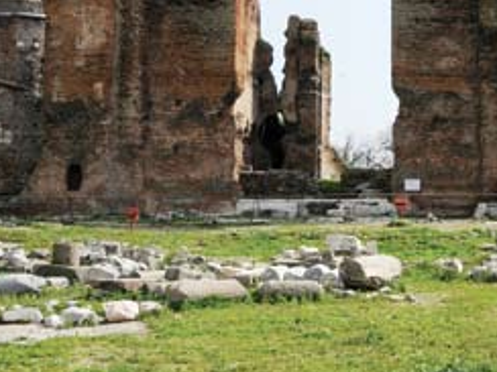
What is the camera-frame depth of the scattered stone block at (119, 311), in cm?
845.3
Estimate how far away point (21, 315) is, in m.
8.398
